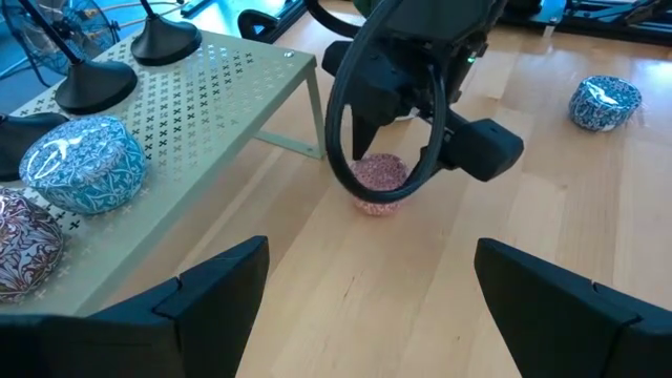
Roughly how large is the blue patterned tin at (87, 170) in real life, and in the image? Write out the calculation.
Actual size: about 6.1 cm
Edge pixels: (54, 129), (116, 206)
Size in the image = sqrt((116 - 54)^2 + (206 - 129)^2) = 99 px
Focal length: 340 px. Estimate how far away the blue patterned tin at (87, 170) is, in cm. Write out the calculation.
Depth = focal length * actual size / size in the image = 340 * 6.1 / 99 = 20.9 cm
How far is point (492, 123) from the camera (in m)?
0.27
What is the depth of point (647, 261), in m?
0.31
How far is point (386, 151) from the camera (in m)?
0.42
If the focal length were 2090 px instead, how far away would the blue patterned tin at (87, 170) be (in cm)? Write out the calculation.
Depth = focal length * actual size / size in the image = 2090 * 6.1 / 99 = 128.8 cm
